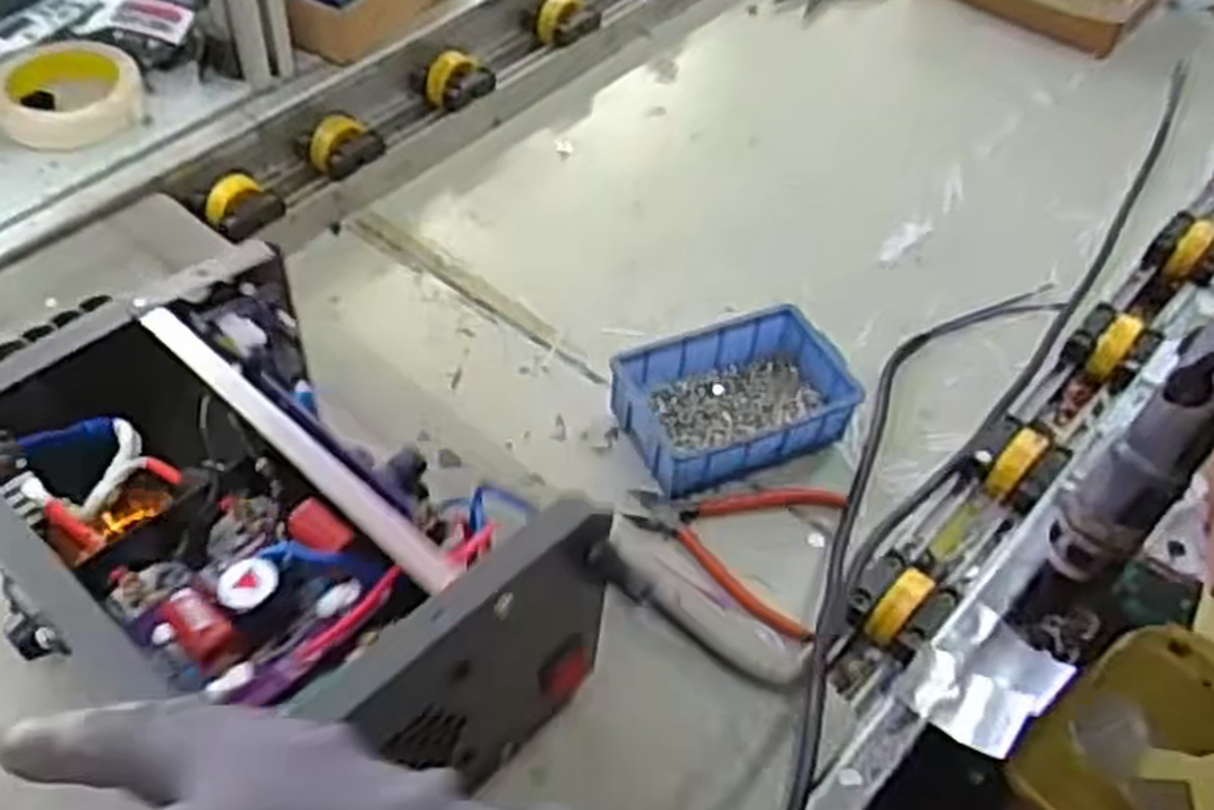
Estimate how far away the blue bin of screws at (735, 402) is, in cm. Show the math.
Edges: (619, 432), (844, 357)
True span ~ 16.4 cm
Apparent span = sqrt((844 - 619)**2 + (432 - 357)**2) = 237 px
Focal length ~ 1070 px
Distance = focal length * true span / apparent span = 1070 * 16.4 / 237 = 74.0 cm
